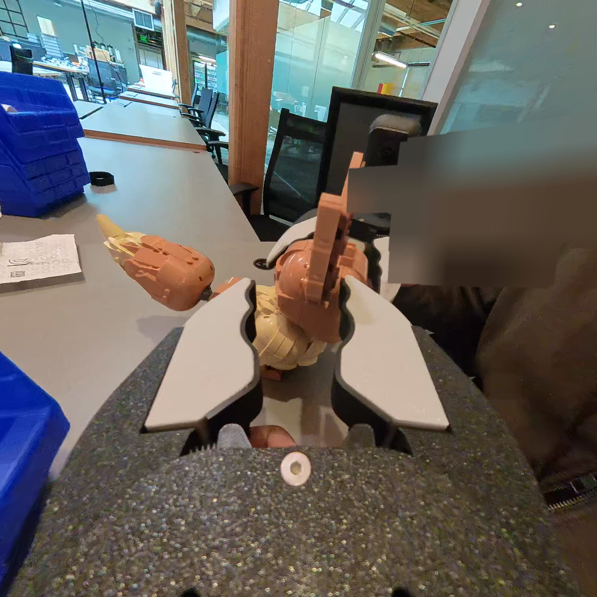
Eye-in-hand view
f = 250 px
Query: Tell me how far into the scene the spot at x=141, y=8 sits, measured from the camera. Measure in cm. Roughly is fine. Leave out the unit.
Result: 414
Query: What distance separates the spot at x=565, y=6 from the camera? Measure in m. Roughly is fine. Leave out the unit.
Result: 1.17
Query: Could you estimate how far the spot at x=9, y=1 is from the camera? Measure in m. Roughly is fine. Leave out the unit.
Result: 3.65
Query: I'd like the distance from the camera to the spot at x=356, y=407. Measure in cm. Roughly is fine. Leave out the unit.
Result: 7
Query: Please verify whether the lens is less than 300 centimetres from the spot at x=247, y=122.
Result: yes
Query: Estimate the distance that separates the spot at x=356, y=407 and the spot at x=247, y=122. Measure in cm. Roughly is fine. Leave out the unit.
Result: 154
